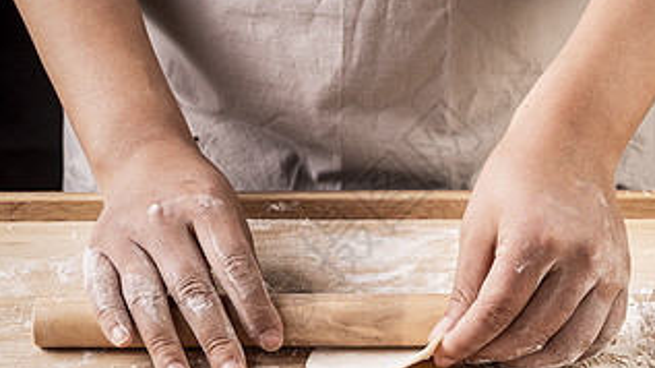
Input: Quick one: depth of the wooden rolling pin?
[1] 3113 mm
[2] 1705 mm
[3] 934 mm
Output: 3
Input: Is the breadth of the wooden rolling pin smaller than 50 mm?
[1] Yes
[2] No
Output: 1
Input: Estimate the camera's range to the dough at (x=362, y=364).
[1] 3381 mm
[2] 1751 mm
[3] 907 mm
[4] 6525 mm
Output: 3
Input: Figure out the length of the wooden rolling pin.
[1] 512 mm
[2] 266 mm
[3] 983 mm
Output: 2
Input: What's the distance between the wooden rolling pin at (x=290, y=307) and the dough at (x=362, y=364)?
[1] 104 mm
[2] 41 mm
[3] 65 mm
Output: 3
